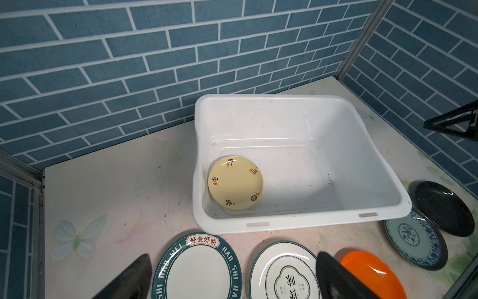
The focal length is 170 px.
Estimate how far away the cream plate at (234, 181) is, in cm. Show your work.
Physical size: about 14.6 cm
Opposite edges: (232, 156), (238, 210)
Size in pixels = sqrt((238 - 232)^2 + (210 - 156)^2) = 54 px
Depth = focal length * physical size / size in pixels = 170 * 14.6 / 54 = 46.0 cm
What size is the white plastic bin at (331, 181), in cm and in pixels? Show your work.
Physical size: about 41.8 cm
Opposite edges: (196, 164), (388, 164)
Size in pixels = 388 - 196 = 192 px
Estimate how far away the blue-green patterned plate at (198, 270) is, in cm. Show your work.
Physical size: about 17.2 cm
Opposite edges: (157, 265), (239, 265)
Size in pixels = 239 - 157 = 82 px
Depth = focal length * physical size / size in pixels = 170 * 17.2 / 82 = 35.7 cm
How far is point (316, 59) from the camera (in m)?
0.668
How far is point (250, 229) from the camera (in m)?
0.276
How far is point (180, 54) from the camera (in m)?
0.414
